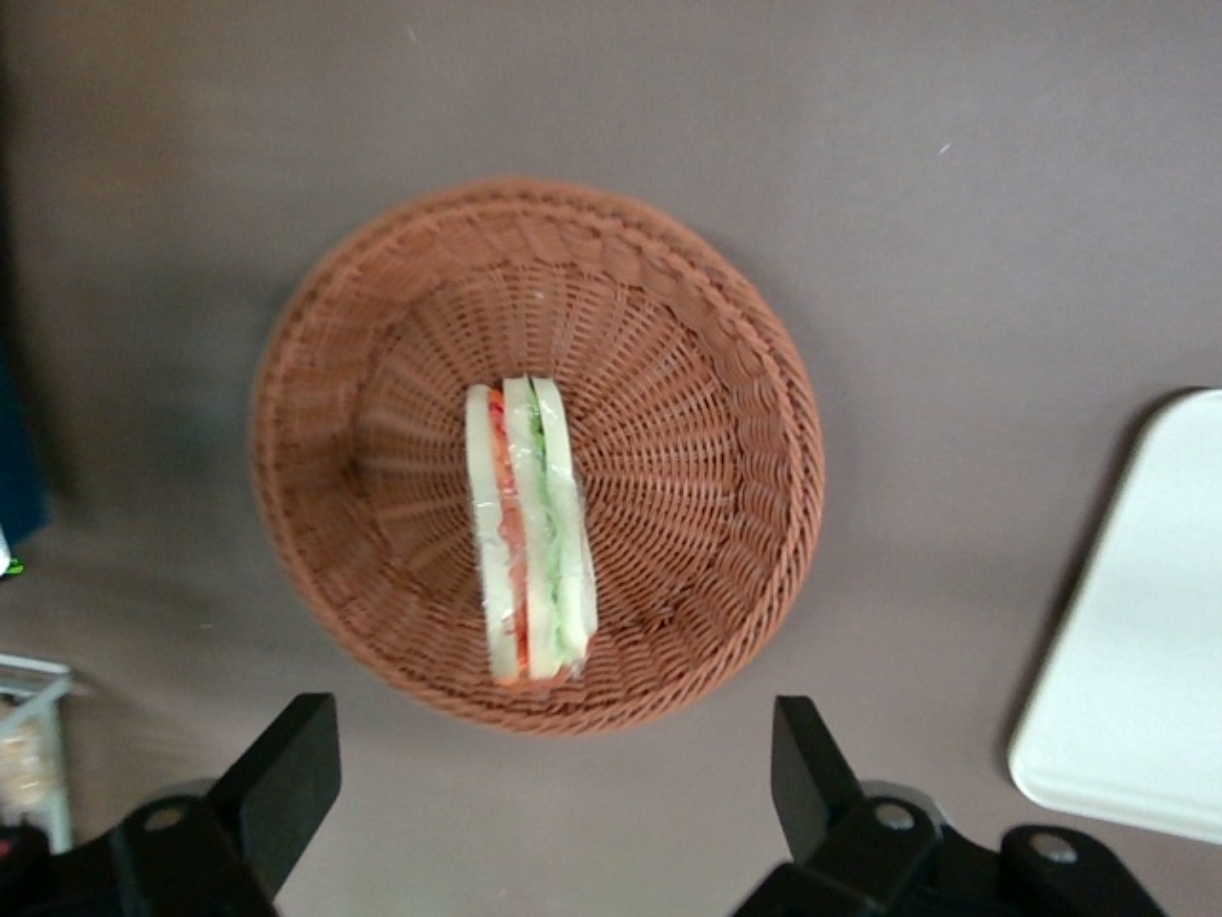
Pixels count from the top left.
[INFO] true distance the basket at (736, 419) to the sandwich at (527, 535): 131 mm.
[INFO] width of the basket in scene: 288 mm.
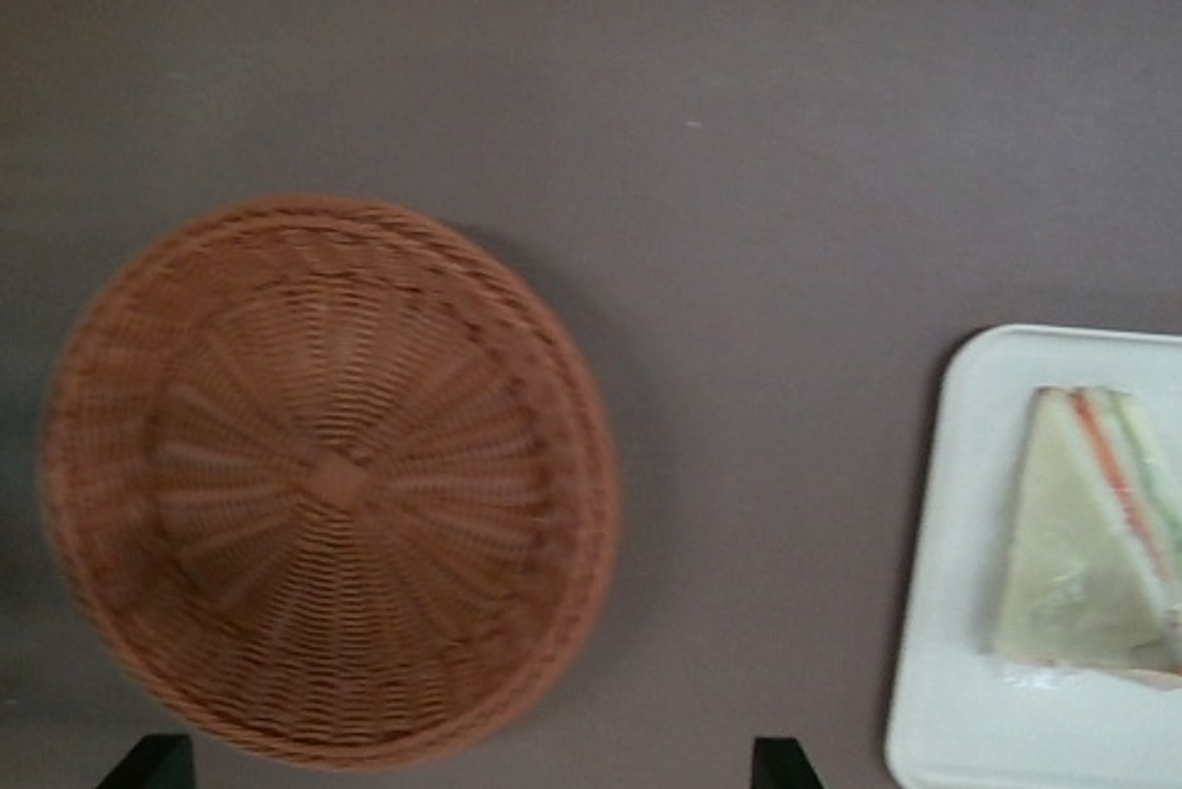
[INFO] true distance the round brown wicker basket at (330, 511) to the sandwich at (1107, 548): 411 mm.
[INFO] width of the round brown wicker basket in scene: 292 mm.
